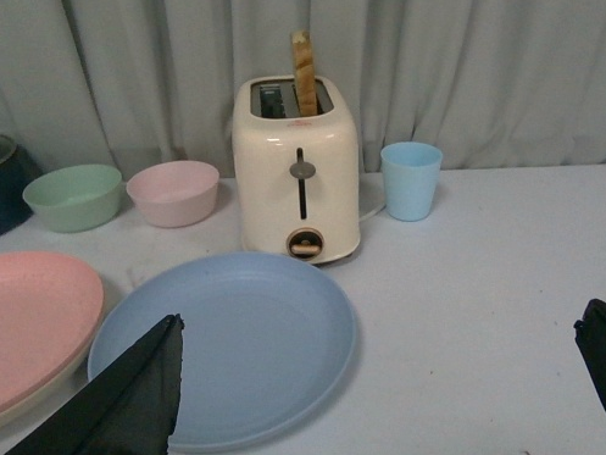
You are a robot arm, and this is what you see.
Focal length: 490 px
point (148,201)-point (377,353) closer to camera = point (377,353)
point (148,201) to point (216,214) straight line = 4 in
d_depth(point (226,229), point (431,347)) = 7 in
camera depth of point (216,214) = 26 in
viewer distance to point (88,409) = 3 in
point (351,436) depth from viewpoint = 15 in
